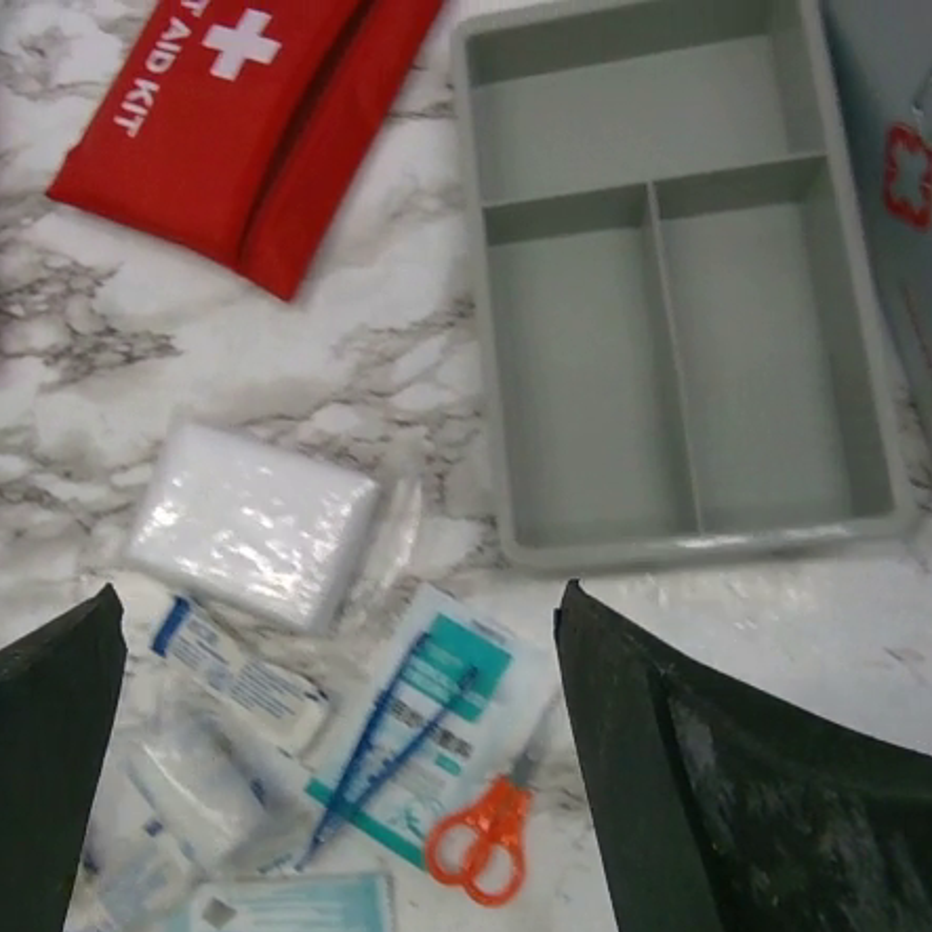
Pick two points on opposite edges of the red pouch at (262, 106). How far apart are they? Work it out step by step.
Physical size: about 12.1 cm
Endpoints: (137, 43), (361, 157)
Size in the image = sqrt((361 - 137)^2 + (157 - 43)^2) = 251 px
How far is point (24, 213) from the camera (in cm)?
41.4
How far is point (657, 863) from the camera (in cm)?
10.0
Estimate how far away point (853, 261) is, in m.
0.302
